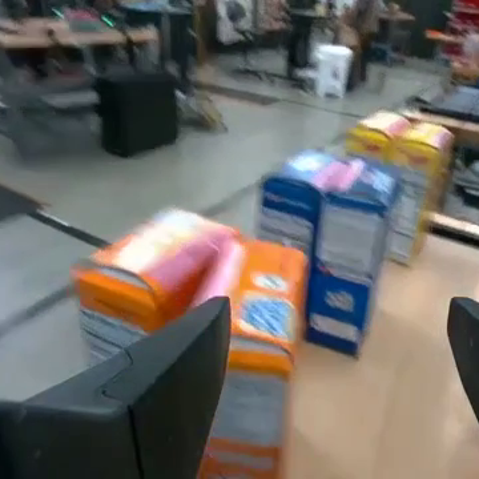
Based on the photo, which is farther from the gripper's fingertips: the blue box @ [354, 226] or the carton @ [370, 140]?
the carton
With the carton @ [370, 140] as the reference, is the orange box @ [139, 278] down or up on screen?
down
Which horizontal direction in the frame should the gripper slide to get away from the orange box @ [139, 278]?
right
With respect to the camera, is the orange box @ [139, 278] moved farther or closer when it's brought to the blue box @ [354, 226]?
farther
